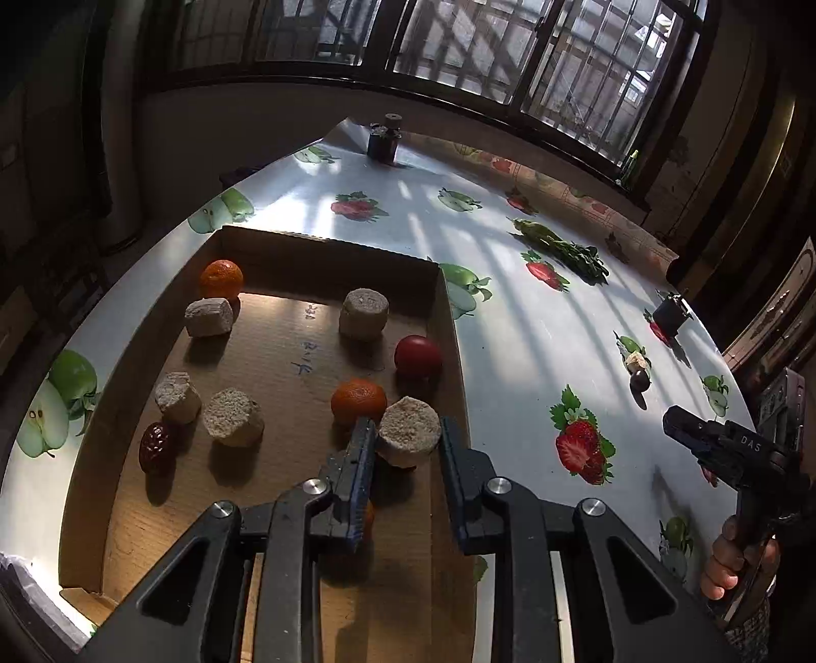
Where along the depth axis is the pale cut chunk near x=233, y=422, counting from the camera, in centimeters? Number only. 14.0
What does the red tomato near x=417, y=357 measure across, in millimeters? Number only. 31
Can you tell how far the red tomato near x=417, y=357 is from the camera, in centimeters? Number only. 20.4
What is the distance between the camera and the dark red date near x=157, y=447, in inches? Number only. 4.7
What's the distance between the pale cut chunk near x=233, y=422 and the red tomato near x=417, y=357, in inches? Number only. 4.7
